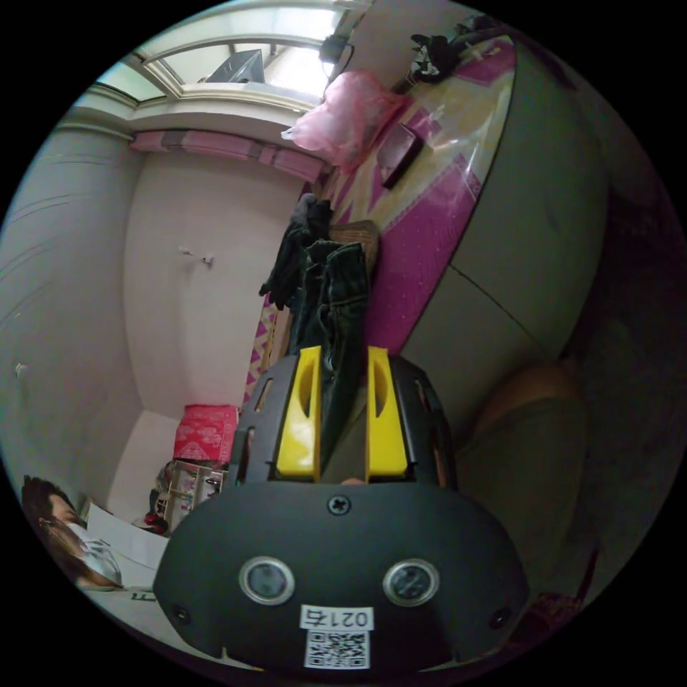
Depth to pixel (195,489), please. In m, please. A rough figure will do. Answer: 1.91 metres.
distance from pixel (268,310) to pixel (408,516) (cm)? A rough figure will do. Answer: 231 centimetres.
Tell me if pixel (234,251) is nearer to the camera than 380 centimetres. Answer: Yes.
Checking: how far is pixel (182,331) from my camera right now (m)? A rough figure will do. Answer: 2.05 metres.
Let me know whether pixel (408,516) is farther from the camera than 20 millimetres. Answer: Yes.
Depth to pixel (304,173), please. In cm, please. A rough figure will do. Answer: 129 centimetres.
